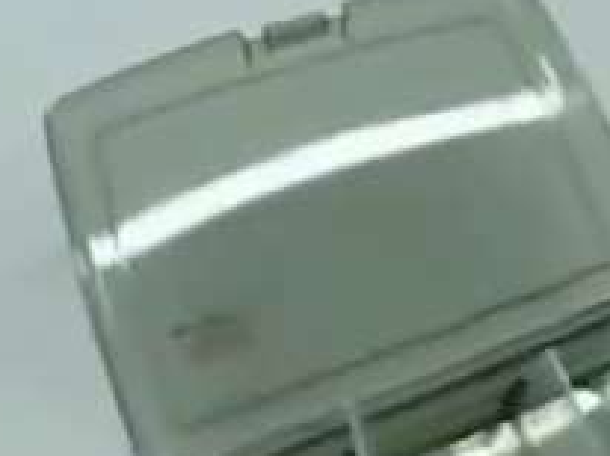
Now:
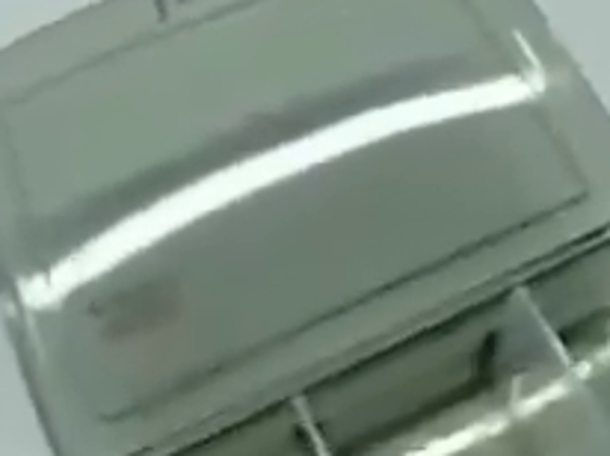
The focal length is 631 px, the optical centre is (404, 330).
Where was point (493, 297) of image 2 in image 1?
[523, 354]
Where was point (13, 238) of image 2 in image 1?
[103, 258]
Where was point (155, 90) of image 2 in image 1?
[239, 134]
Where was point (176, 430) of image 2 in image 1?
[246, 444]
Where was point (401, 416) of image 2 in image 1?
[434, 439]
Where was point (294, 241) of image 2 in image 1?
[357, 286]
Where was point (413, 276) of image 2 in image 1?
[457, 326]
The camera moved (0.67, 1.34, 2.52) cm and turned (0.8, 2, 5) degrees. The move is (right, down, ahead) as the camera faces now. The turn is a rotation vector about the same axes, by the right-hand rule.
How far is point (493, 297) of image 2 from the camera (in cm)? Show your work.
Same point in image 1: (523, 354)
Lens distortion: small
With the camera's turn undone = (523, 354) rotated by (-0.8, -2, -5) degrees = (502, 353)
Shift in y = 353 - 297 = 56 px
Pixels from centre = 353 - 330 = 23 px
Depth = (focal length × move down - pixels from centre × move ahead) / shift = (631 × 1.34 - 23 × 2.52) / 56 = (845.54 - 57.96) / 56 = 787.58 / 56 = 14.1 cm
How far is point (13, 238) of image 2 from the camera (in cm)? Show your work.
Same point in image 1: (103, 258)
Lens distortion: too large to triangulate
Depth by eye ≈ 13.5 cm
